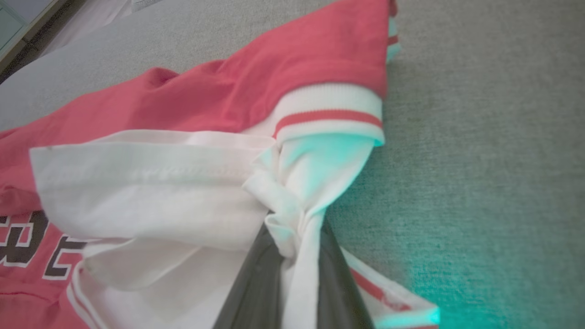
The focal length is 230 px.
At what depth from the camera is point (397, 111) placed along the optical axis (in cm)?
10.2

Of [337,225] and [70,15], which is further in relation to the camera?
[70,15]

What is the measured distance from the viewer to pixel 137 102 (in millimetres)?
114

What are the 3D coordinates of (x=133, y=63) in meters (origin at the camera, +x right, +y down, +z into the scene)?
(-0.137, -0.103, 0.188)

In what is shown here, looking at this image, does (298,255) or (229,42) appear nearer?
(298,255)

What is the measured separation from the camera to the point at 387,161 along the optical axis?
95mm

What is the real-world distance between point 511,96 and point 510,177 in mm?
38

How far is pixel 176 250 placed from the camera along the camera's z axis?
9.3 centimetres

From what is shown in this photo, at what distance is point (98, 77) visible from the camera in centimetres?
19.9

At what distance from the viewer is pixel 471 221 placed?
80mm

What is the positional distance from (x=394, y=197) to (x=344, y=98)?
0.043 metres

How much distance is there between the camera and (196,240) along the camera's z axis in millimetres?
87

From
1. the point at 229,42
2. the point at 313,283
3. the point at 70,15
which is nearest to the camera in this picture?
the point at 313,283

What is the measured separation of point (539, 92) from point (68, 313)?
0.230 metres

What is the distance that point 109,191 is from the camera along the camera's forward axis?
0.312ft

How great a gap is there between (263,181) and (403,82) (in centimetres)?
8.3

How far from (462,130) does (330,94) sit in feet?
0.196

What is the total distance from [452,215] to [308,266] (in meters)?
0.058

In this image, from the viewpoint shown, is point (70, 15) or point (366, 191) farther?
point (70, 15)

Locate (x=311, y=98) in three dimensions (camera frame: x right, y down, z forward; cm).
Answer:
(0.7, -3.0, 7.9)

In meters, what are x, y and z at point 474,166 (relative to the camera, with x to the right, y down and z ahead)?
(0.071, -0.006, 0.086)

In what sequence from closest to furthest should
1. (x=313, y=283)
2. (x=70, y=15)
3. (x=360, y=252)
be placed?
(x=313, y=283)
(x=360, y=252)
(x=70, y=15)

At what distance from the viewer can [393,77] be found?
10.9 centimetres
